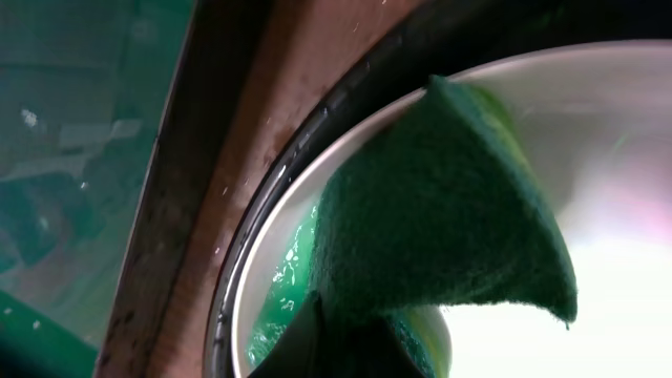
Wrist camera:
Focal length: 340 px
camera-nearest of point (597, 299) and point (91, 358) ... point (597, 299)
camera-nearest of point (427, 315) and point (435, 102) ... point (435, 102)
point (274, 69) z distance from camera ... 10.3 cm
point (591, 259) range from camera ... 10.2 cm
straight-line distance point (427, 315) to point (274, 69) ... 9.1 cm
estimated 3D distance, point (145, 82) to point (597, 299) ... 16.2 cm
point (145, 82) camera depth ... 11.3 cm
